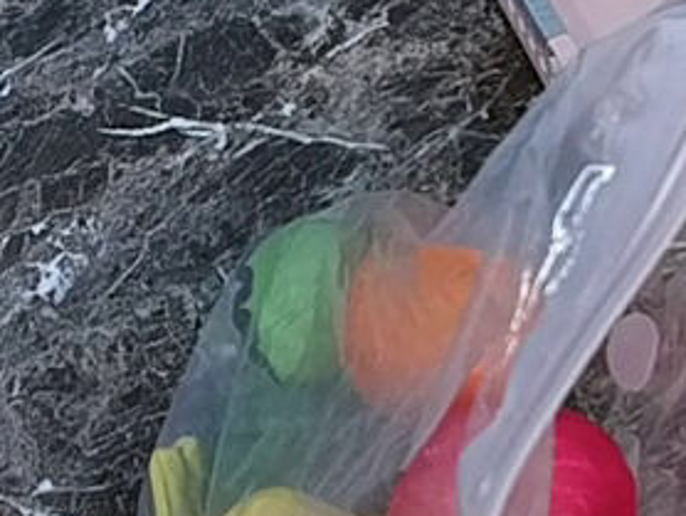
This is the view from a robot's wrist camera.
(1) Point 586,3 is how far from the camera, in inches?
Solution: 18.1 inches
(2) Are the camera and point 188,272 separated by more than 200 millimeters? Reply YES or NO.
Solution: YES
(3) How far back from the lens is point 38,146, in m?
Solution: 0.483 meters
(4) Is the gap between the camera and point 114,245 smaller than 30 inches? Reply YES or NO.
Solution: YES
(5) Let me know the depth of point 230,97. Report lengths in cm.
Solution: 47.5 centimeters
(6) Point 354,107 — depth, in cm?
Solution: 45.8 centimeters
